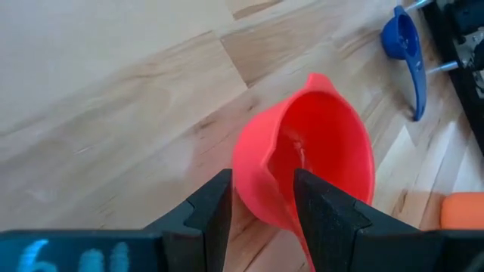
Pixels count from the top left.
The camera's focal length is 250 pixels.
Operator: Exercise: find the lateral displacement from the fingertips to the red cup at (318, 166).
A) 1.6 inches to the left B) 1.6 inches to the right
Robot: B) 1.6 inches to the right
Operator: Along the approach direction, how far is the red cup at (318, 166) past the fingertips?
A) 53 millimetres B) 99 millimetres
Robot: A) 53 millimetres
